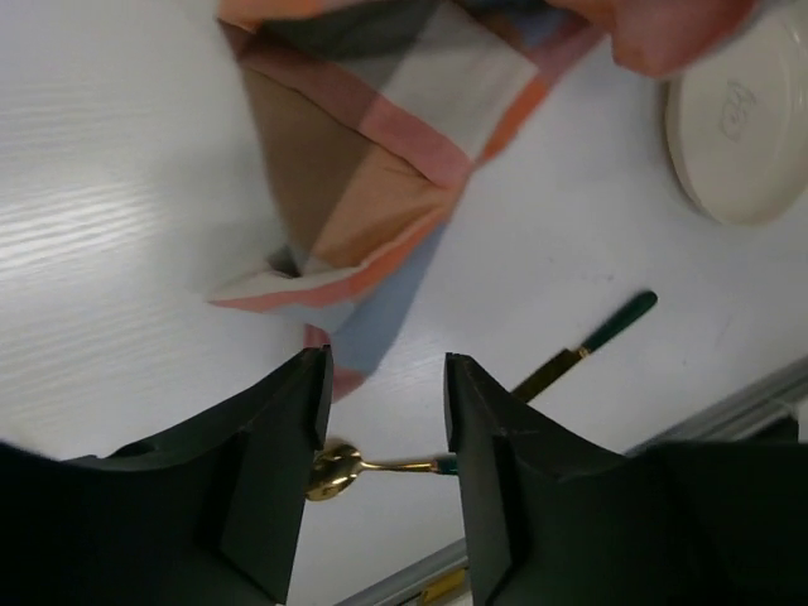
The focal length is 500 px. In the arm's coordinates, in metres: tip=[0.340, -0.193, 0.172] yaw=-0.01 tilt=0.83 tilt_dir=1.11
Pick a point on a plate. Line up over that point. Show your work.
Plate: at (736, 116)
Where the gripper would land: (295, 308)
Gap right in the image ~ 0.387 m
Gap up in the image ~ 0.137 m
Image right, in the arm's axes = (cos(yaw), sin(yaw)) = (cos(-0.01), sin(-0.01)) = (1.000, -0.010)
Image up, in the arm's axes = (-sin(yaw), cos(yaw)) = (0.010, 1.000)
Move = gap right * image right + gap up * image up = 0.387 * (1.000, -0.010) + 0.137 * (0.010, 1.000) = (0.388, 0.133) m
Target = tip + move = (0.340, -0.193) + (0.388, 0.133) = (0.728, -0.060) m
Length of the move = sqrt(0.388**2 + 0.133**2) = 0.410 m
Lined up before the move (within 0.02 m)? 0.410 >= 0.02, so no
